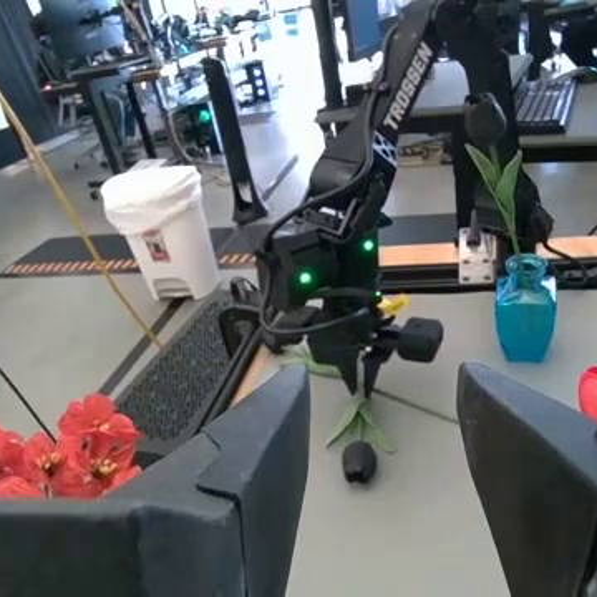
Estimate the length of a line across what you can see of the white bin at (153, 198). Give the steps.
Physical size ≈ 60.9 cm
Edges: (147, 169), (171, 295)
Size in pixels = sqrt((171 - 147)^2 + (295 - 169)^2) = 128 px
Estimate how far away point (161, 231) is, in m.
2.435
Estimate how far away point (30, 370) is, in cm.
233.0
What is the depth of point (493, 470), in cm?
8.8
